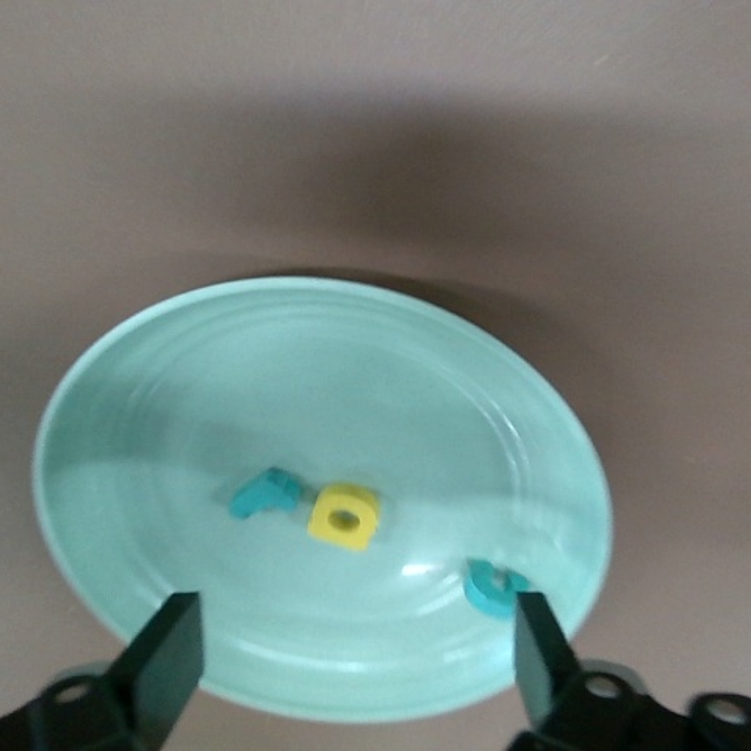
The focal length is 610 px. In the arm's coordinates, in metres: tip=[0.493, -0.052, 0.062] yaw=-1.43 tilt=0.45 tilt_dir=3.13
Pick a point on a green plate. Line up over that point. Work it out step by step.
Green plate: at (321, 379)
Going straight down, the gripper lands at: (380, 465)
Error right in the picture: about -0.019 m
Error up in the picture: about 0.035 m
Picture right, in the arm's axes = (cos(yaw), sin(yaw)) = (cos(-1.43), sin(-1.43)) = (0.140, -0.990)
Picture up, in the arm's axes = (-sin(yaw), cos(yaw)) = (0.990, 0.140)
Move = error right * picture right + error up * picture up = -0.019 * (0.140, -0.990) + 0.035 * (0.990, 0.140) = (0.032, 0.024) m
New position = tip + move = (0.493, -0.052) + (0.032, 0.024) = (0.525, -0.028) m
Distance to move = sqrt(0.032^2 + 0.024^2) = 0.040 m
Lined up to begin with (within 0.02 m)? 0.040 >= 0.02, so no
